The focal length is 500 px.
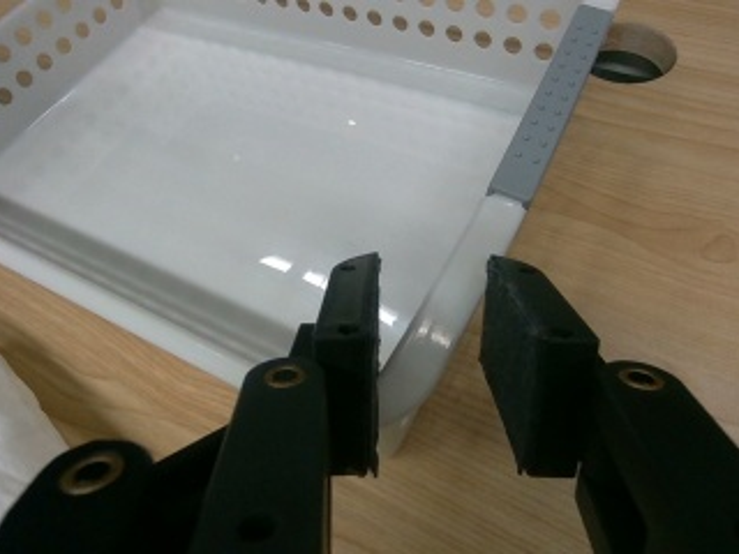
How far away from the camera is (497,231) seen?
0.374ft

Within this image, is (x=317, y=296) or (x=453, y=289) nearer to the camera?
(x=453, y=289)

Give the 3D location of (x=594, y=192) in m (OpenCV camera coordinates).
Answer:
(0.098, -0.037, 0.215)

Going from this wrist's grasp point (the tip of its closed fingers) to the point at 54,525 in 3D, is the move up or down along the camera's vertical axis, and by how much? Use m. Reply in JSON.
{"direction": "down", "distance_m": 0.019}

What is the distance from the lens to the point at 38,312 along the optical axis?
8.78 inches

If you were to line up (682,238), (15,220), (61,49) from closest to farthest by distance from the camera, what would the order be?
(682,238)
(15,220)
(61,49)

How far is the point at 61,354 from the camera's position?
21.1cm

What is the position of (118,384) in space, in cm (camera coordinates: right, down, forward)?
(-9.9, 4.2, 20.0)

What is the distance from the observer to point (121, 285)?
0.734 feet

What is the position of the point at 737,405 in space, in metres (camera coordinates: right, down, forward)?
(0.124, 0.043, 0.165)

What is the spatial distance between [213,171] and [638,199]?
0.197 metres

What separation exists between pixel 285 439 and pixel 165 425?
149mm

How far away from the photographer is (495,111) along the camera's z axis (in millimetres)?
242

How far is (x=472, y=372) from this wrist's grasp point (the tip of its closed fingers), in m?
0.080

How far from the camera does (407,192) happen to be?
226 mm

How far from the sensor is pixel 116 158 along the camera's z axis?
26.6cm

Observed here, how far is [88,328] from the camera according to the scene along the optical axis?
0.703ft

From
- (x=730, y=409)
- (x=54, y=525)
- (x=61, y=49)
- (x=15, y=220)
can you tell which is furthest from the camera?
(x=61, y=49)

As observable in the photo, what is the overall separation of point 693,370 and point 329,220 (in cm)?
15.3

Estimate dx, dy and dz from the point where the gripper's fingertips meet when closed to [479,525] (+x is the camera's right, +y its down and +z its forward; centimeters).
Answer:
(2.3, 7.2, 4.4)

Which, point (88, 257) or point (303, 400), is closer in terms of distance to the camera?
point (303, 400)

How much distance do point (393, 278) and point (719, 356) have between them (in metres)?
0.121

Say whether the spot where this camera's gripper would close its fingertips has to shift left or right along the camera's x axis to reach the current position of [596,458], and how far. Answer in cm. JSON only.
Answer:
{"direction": "right", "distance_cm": 2.1}

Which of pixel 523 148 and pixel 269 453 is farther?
pixel 523 148

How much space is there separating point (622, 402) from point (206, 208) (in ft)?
0.695

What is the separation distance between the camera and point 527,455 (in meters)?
0.079

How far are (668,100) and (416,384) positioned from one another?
0.221 meters
